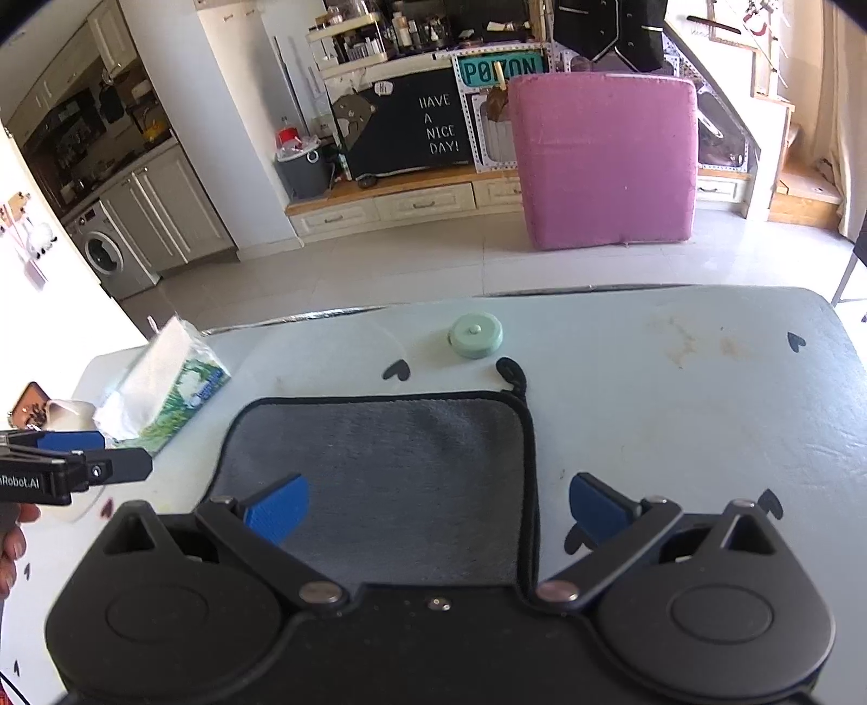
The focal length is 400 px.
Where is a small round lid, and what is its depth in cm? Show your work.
Pixel: (477, 334)
Edges: (448, 335), (502, 335)
Size in pixels = 502 - 448 = 54 px
Physical size ~ 5.0 cm
Distance = focal length * physical size / size in pixels = 400 * 5.0 / 54 = 37.0 cm
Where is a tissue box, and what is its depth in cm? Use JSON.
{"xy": [179, 373], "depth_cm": 35.5}
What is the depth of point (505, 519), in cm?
25.2
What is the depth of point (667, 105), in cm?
107.8
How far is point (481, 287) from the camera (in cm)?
154.9
